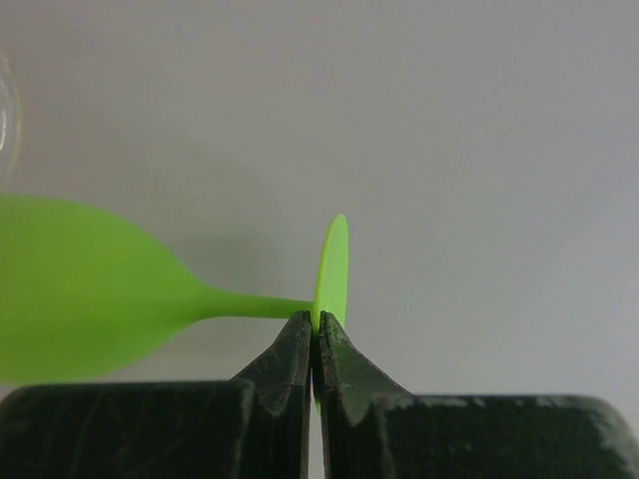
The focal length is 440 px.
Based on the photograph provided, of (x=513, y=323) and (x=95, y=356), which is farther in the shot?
(x=513, y=323)

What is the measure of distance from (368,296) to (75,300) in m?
0.14

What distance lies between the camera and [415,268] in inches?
9.17

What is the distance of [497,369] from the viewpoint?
0.757 feet

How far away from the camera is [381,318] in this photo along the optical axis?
9.22 inches

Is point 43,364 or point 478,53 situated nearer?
point 43,364

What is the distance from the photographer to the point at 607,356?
0.743 feet

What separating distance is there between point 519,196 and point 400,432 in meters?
0.23

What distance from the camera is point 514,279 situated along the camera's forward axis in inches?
9.12

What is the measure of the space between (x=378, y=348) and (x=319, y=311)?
110 millimetres

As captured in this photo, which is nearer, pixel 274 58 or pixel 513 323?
pixel 513 323

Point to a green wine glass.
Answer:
(41, 289)

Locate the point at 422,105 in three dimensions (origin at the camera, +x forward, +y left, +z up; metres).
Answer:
(0.239, -0.057, 0.074)

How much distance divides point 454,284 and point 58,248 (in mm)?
185

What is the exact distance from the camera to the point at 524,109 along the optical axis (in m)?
0.24

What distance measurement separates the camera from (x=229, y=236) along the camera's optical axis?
0.25 metres

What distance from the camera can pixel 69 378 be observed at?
0.16 metres

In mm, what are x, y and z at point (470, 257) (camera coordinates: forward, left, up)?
(232, -81, -10)
